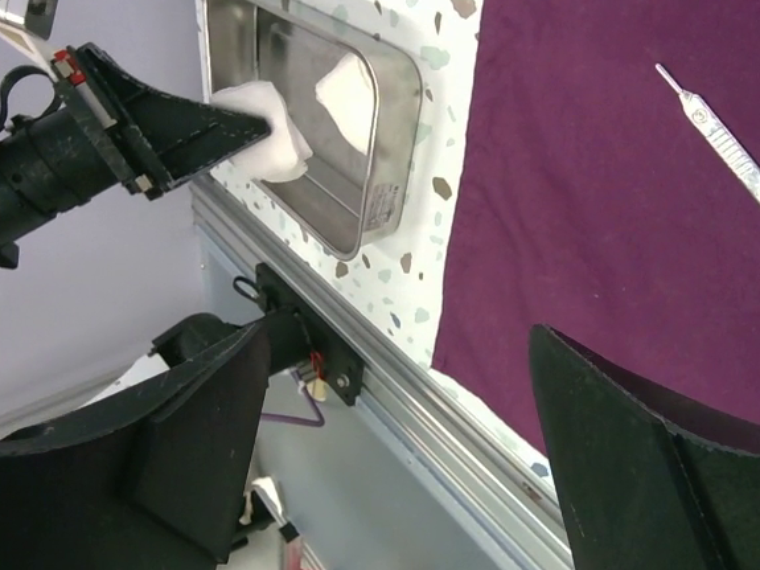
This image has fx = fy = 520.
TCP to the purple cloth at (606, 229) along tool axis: 10.9cm
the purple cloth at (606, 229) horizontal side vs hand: Right
